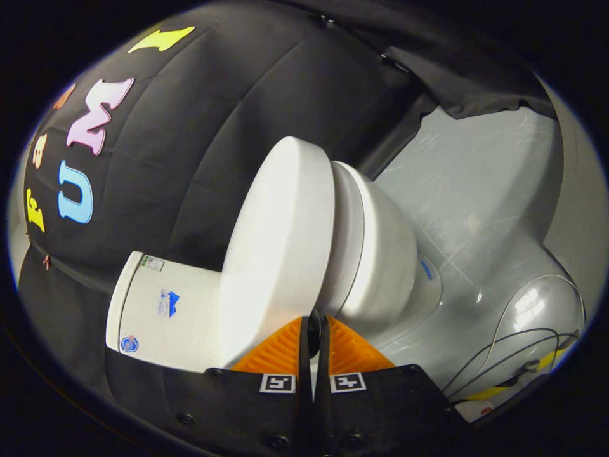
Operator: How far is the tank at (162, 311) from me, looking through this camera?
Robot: Around 38.0 centimetres.
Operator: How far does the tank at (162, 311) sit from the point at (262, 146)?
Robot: Around 71.5 centimetres.
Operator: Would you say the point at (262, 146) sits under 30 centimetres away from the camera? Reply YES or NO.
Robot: NO.
